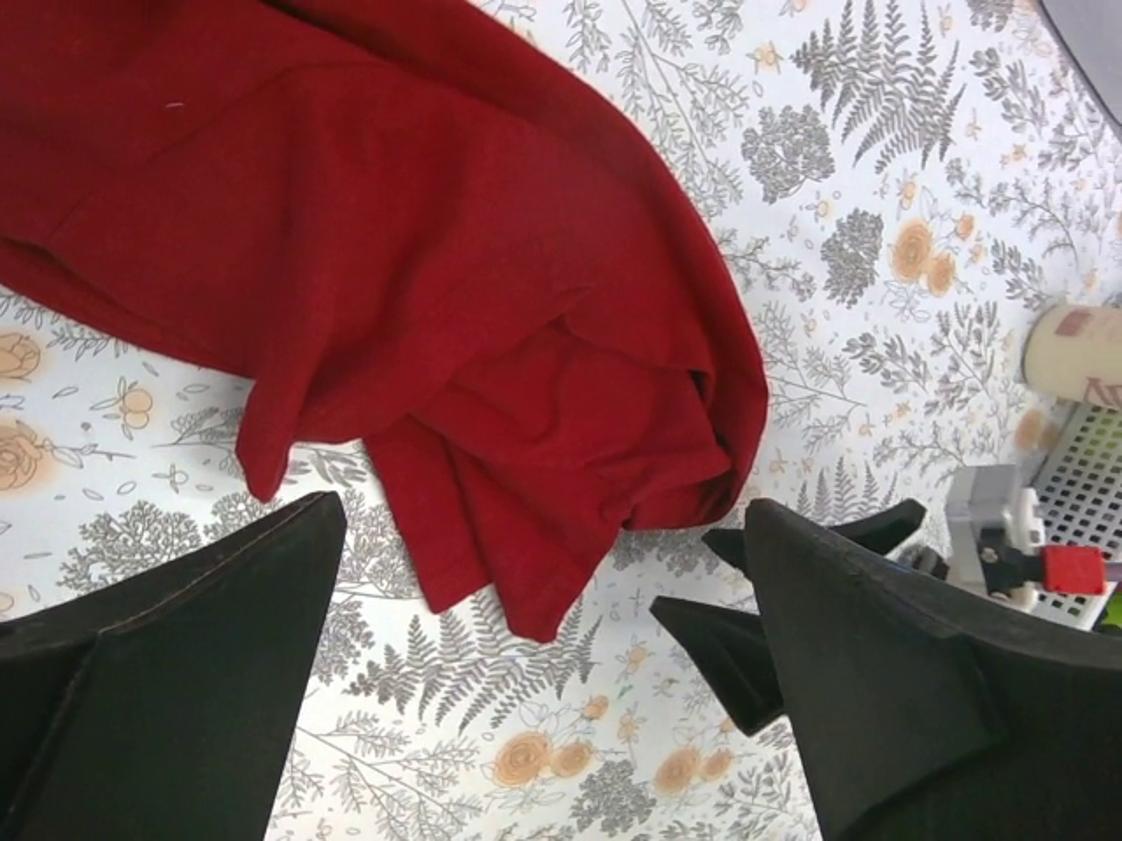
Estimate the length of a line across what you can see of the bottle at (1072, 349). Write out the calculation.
Physical size ~ 7.7 cm
Edge pixels: (1072, 305), (1072, 400)
Size in pixels = 400 - 305 = 95 px
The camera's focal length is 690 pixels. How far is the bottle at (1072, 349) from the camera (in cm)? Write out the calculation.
Distance from the camera = focal length * physical size / size in pixels = 690 * 7.7 / 95 = 55.9 cm
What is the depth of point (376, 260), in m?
0.27
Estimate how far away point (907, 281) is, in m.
0.48
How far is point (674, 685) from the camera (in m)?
0.48
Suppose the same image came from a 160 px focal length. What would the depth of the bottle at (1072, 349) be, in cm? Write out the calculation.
Distance from the camera = focal length * physical size / size in pixels = 160 * 7.7 / 95 = 13.0 cm
